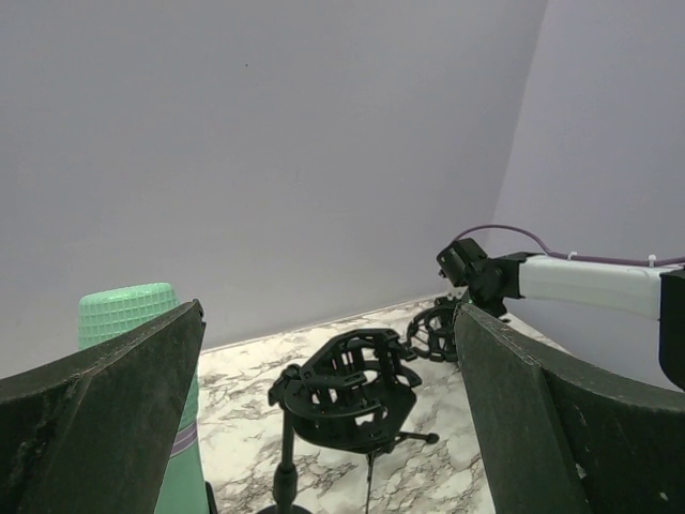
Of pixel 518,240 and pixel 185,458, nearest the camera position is pixel 185,458.
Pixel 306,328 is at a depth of 0.880 m.
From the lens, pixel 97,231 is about 0.615 m away.
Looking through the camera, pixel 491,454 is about 0.114 m away.
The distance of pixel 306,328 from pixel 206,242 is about 0.289 m.
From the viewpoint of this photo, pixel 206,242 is 0.706 m away.
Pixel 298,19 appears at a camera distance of 0.627 m.
